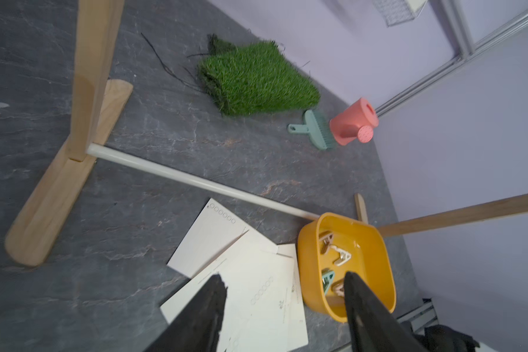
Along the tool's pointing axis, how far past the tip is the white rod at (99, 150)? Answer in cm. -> 15
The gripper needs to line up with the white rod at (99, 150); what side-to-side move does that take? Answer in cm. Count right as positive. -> -21
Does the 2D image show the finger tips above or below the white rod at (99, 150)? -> below
